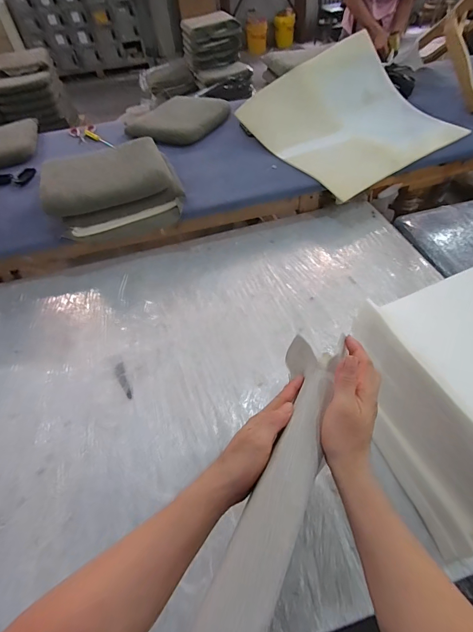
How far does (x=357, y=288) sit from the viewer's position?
112.0cm

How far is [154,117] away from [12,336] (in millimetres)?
1163

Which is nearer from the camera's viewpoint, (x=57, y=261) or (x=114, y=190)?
(x=114, y=190)

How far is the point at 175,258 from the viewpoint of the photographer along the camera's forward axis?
133.7 cm

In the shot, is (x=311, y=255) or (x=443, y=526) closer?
(x=443, y=526)

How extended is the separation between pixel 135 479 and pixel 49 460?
0.236m

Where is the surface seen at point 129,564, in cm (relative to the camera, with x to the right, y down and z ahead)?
(-10.7, 24.9, 35.5)

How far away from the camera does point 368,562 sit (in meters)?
0.359

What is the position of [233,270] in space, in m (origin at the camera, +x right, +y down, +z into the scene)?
(-0.011, -0.162, 1.246)

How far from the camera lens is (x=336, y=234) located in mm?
1332

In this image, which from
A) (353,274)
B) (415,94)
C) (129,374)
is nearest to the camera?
(129,374)

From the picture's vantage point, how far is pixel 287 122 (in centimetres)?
151.0

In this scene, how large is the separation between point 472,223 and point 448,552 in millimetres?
1094

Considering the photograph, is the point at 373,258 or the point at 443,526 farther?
the point at 373,258

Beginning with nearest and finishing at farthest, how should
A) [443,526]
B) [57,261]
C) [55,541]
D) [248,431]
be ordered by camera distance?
1. [248,431]
2. [443,526]
3. [55,541]
4. [57,261]

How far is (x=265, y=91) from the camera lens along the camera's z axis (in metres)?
1.553

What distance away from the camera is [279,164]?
56.22 inches

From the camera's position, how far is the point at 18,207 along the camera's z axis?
134.1 centimetres

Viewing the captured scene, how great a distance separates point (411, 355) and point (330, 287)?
58.3 centimetres

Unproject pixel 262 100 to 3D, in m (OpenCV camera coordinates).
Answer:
(0.119, -0.976, 1.558)

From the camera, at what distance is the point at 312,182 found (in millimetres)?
1368

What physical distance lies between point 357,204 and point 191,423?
1.100 metres

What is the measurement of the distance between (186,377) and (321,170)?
0.974 meters
